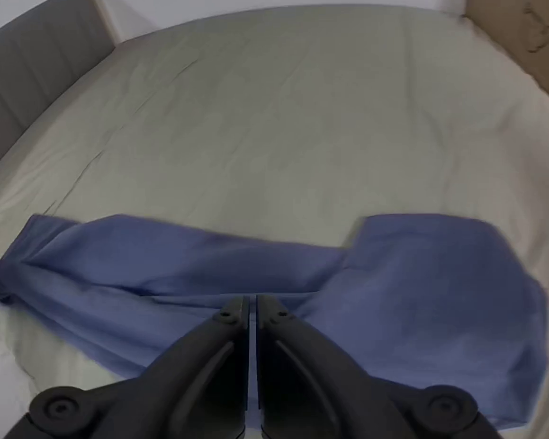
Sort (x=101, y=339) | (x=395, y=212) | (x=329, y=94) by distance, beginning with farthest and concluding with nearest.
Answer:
(x=329, y=94) → (x=395, y=212) → (x=101, y=339)

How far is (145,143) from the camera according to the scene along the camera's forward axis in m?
0.390

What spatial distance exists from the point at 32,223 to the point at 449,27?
3.658ft

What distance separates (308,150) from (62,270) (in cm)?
34.1

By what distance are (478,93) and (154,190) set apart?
1.852 ft

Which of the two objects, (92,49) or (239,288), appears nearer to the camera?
(239,288)

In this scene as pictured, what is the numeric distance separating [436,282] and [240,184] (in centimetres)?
23.5

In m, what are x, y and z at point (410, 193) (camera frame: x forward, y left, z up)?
(0.275, -0.152, 0.025)

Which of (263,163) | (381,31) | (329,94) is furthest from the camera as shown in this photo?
(381,31)

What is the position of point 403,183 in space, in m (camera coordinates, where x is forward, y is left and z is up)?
(0.283, -0.147, 0.038)

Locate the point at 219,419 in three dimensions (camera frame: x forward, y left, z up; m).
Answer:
(0.072, 0.016, -0.066)

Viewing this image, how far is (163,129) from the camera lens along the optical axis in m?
0.403

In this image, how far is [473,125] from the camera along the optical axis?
1.050ft

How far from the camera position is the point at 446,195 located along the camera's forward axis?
266mm

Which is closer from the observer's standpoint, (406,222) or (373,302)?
(373,302)

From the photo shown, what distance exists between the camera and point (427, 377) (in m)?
0.170

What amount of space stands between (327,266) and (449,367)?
142 millimetres

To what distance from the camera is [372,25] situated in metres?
0.570

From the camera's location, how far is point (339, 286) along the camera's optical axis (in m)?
0.225

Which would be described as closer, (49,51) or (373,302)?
(373,302)

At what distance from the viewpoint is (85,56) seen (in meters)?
0.748

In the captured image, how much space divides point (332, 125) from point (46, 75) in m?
0.973

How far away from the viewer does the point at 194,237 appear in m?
0.271
